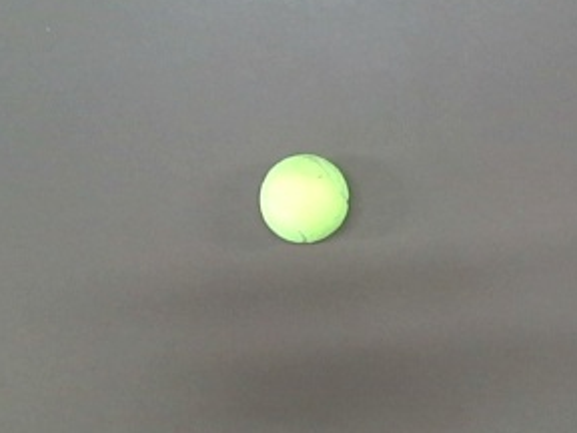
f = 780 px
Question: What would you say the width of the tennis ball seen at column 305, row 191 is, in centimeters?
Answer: Approx. 6.5 cm

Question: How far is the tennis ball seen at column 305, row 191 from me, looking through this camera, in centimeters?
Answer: Approx. 56.8 cm

